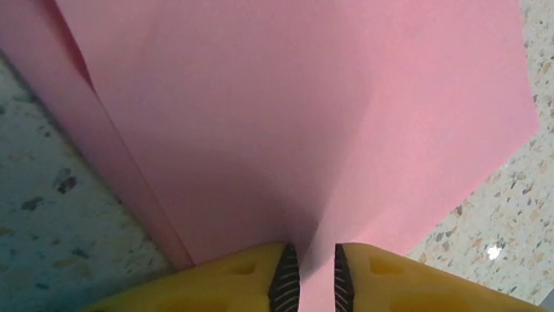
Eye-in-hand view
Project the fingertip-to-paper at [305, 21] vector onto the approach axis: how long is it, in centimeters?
0.9 cm
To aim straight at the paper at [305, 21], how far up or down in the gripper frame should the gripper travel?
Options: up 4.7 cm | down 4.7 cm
up 4.7 cm
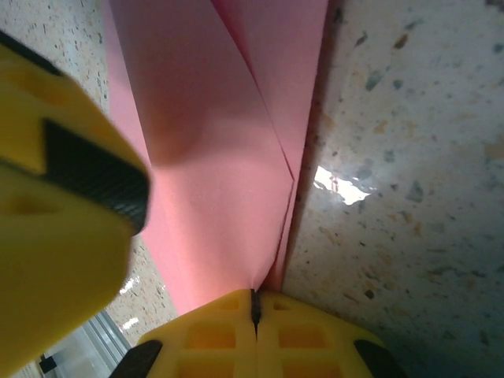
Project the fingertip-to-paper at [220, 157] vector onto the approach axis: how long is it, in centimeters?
0.9 cm
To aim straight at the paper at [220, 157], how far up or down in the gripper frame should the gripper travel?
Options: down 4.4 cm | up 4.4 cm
up 4.4 cm
